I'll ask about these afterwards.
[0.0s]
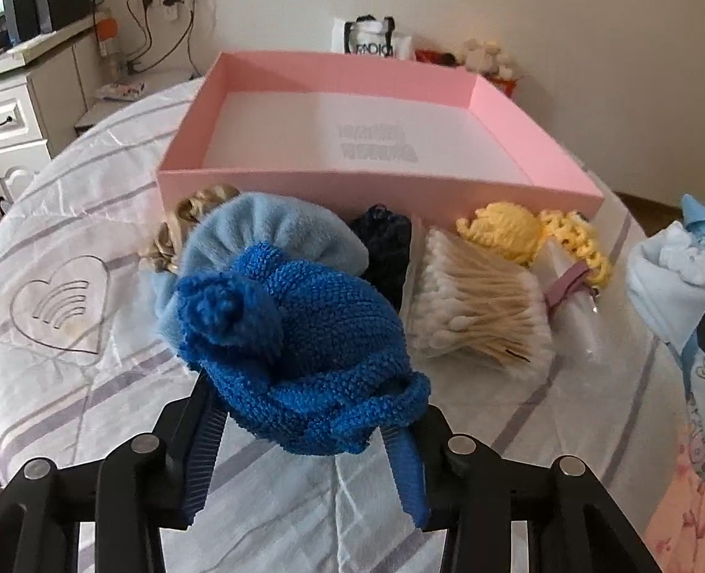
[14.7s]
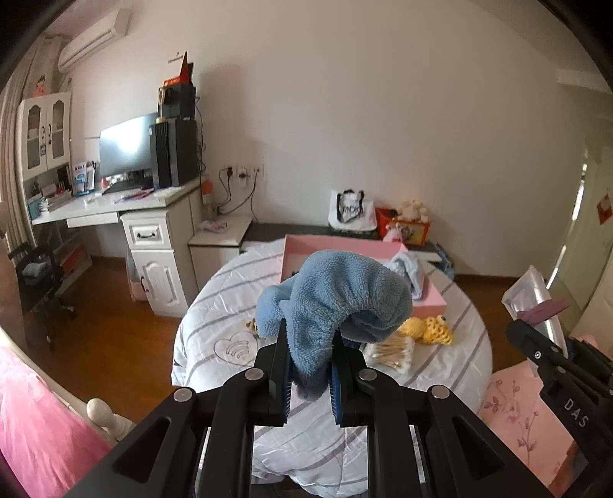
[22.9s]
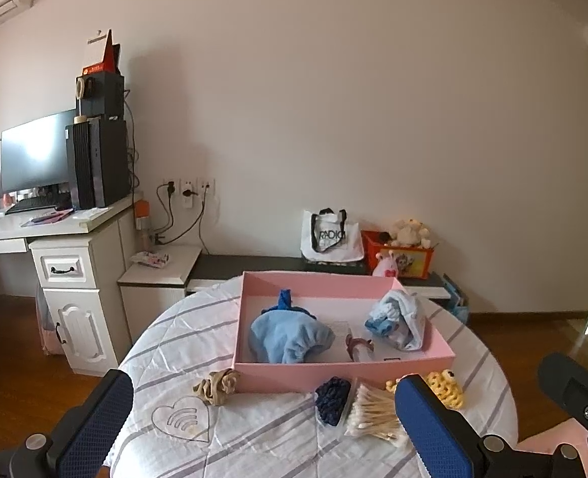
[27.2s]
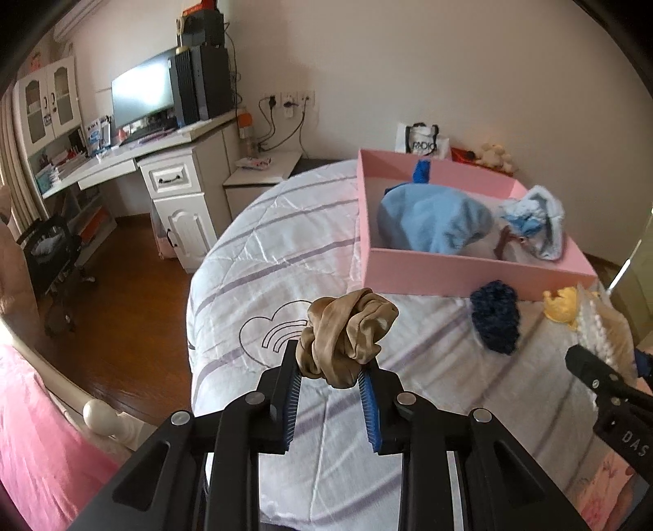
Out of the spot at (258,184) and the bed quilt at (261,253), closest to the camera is the bed quilt at (261,253).
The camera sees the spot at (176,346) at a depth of 126.2 cm.
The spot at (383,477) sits 15.5 cm from the camera.
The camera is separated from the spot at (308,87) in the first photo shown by 41.0 cm.
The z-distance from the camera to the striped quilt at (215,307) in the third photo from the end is 48.4 cm.
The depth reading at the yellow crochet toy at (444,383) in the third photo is 45.7 cm.
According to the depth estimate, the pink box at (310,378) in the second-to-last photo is 45.5 cm from the camera.
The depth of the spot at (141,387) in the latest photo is 106.8 cm.
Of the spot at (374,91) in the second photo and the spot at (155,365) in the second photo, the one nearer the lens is the spot at (155,365) in the second photo.
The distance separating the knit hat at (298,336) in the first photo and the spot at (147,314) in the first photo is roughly 12.8 cm.
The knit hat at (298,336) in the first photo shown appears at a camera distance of 9.5 cm.
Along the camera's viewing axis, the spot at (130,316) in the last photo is 135.8 cm out.
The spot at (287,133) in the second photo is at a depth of 174.4 cm.
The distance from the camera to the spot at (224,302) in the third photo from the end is 49.7 cm.
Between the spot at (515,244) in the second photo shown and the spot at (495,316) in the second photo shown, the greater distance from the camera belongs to the spot at (515,244) in the second photo shown.
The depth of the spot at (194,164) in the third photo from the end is 167.8 cm.
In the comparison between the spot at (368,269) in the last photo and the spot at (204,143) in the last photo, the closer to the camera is the spot at (368,269) in the last photo.
